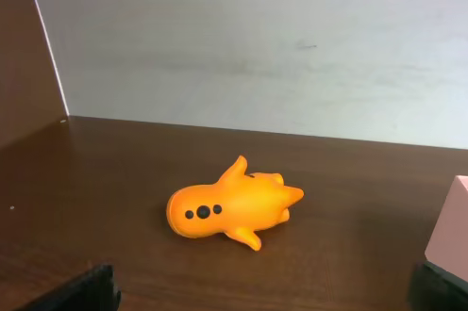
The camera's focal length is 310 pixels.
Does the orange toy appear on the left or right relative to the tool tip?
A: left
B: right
A
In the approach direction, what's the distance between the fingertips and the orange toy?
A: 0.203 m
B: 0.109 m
A
